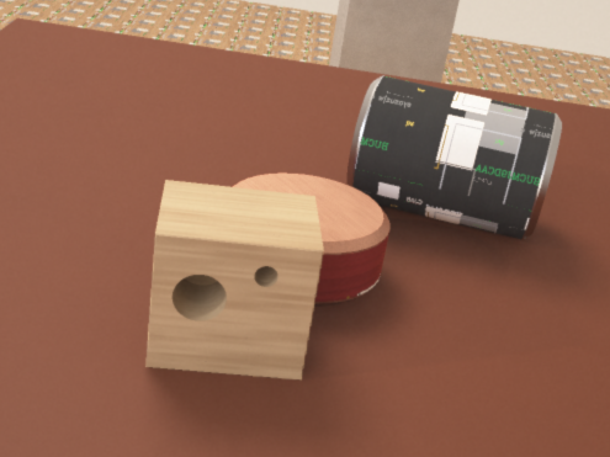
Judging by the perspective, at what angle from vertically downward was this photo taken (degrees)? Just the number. 64
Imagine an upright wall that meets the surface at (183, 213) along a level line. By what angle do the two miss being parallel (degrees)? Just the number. 90
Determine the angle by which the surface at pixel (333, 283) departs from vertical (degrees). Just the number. 0
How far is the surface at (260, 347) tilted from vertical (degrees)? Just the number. 0
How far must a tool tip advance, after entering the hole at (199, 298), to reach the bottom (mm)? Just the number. 29
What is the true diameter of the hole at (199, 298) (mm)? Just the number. 21
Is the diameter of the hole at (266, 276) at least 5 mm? Yes.
